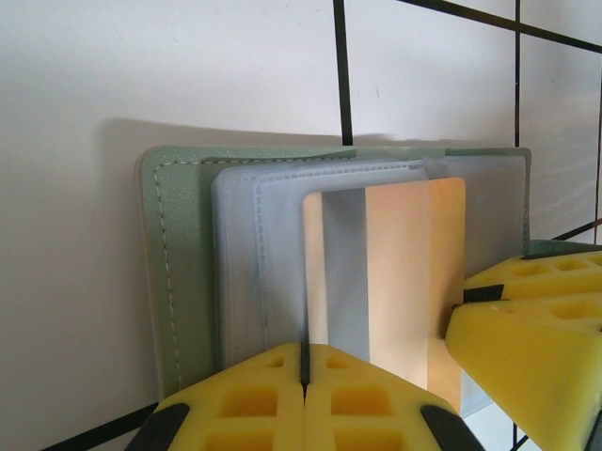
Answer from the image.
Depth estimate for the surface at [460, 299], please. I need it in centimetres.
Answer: 12.5 cm
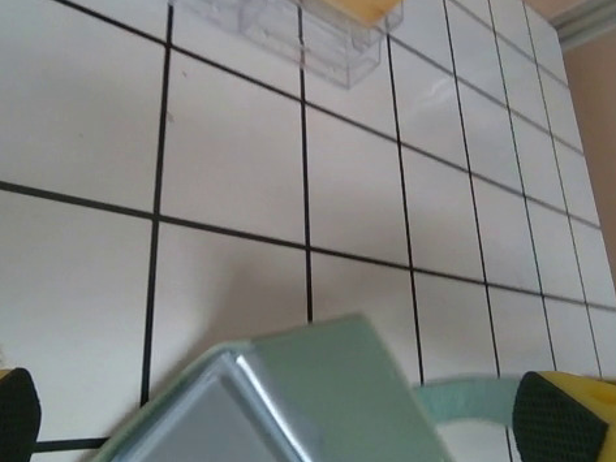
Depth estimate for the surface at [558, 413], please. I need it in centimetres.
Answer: 8.6 cm
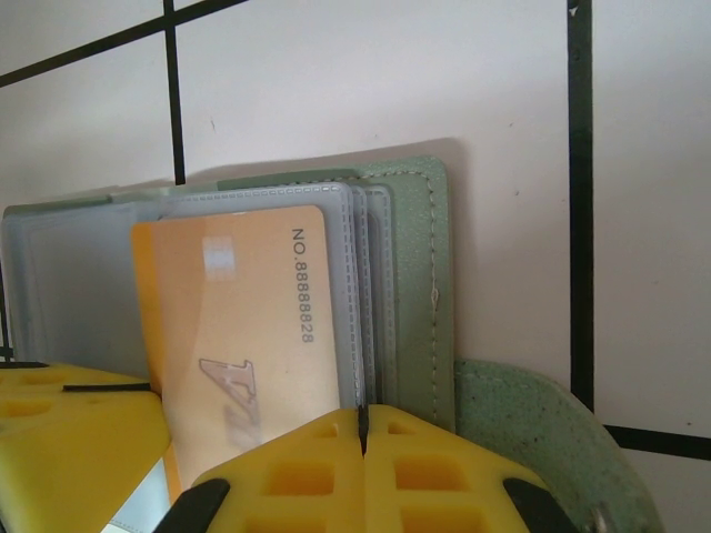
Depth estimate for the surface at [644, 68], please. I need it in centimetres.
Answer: 7.3 cm
